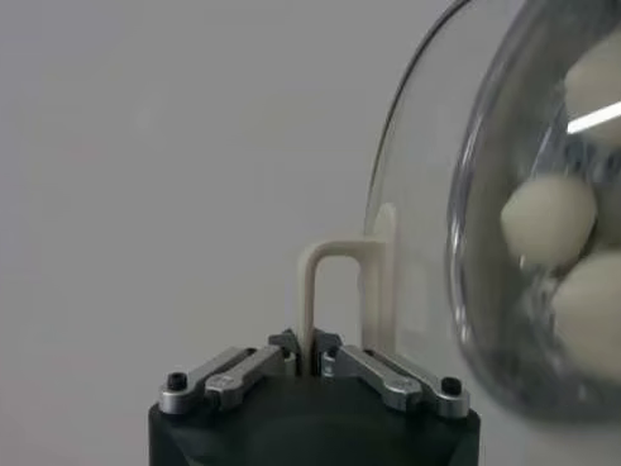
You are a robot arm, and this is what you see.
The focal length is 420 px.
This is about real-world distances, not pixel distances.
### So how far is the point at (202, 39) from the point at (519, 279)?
557 millimetres.

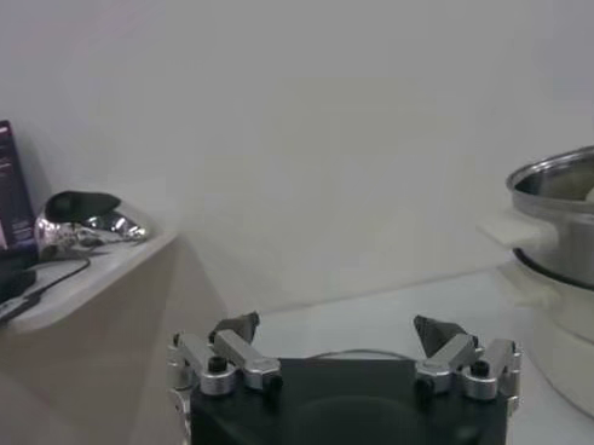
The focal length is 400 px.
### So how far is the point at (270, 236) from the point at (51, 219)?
367 millimetres.

